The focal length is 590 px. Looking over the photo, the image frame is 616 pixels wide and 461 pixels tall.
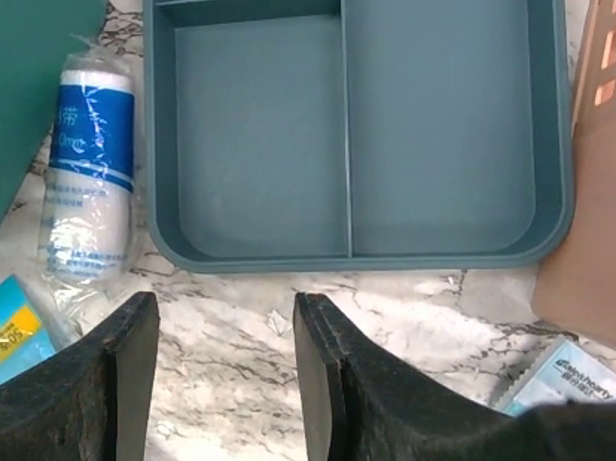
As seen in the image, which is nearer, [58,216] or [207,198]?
[58,216]

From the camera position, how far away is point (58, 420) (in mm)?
70

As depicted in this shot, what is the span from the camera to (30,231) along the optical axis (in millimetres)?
256

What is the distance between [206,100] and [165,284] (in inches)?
3.22

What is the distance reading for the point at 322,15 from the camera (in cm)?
24.6

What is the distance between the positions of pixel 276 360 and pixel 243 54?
13.1 cm

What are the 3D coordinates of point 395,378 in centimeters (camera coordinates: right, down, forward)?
(1.3, 2.3, 9.1)

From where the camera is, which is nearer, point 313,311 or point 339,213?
point 313,311

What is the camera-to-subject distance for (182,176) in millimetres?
251

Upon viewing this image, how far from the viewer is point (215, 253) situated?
248 millimetres

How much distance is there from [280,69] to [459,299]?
0.120 meters

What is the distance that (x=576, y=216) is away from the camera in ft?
0.695

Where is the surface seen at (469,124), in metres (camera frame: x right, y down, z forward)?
(0.063, -0.042, 0.238)

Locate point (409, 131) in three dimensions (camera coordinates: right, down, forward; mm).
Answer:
(40, -40, 240)

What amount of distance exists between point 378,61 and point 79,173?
0.417 feet

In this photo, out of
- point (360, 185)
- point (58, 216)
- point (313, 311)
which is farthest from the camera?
point (360, 185)

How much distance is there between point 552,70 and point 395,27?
0.062 m

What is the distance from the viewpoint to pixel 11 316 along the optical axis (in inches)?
9.76

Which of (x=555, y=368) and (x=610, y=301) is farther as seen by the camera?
(x=555, y=368)

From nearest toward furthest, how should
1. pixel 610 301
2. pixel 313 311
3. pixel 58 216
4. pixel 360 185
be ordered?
1. pixel 313 311
2. pixel 610 301
3. pixel 58 216
4. pixel 360 185

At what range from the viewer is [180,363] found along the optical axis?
0.250 meters

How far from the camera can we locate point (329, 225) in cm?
24.5

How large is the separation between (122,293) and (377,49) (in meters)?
0.150
